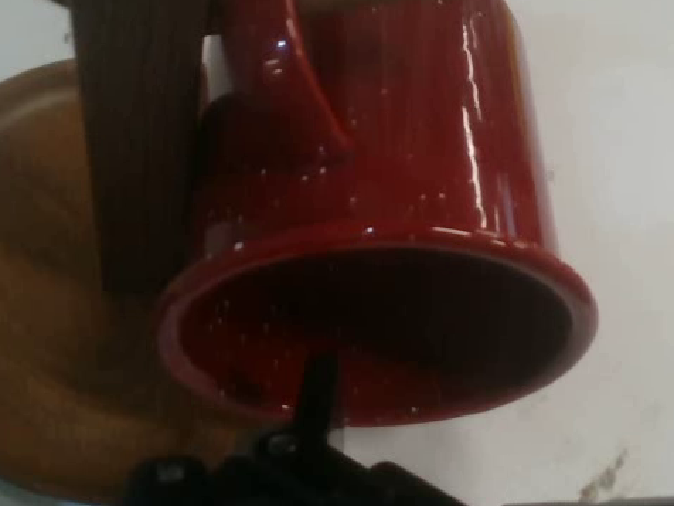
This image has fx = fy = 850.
the camera and the point at [620, 261] more than 18 cm apart? (yes/no)
Yes

Give me the range from the camera to the point at [38, 264]. No need to be exact.
27 cm

Looking at this photo, is the point at [664, 363] or the point at [669, 77] farther from where the picture was taken?
The point at [669, 77]

Which is farther out, the point at [599, 277] or the point at [129, 270]?
The point at [599, 277]

How far is the point at [36, 213] from me, looking through this camera? No need to be exact.
28 cm

Kindly provide the distance between the point at [38, 264] and the point at [599, 277]. No need to be exact.
19 cm

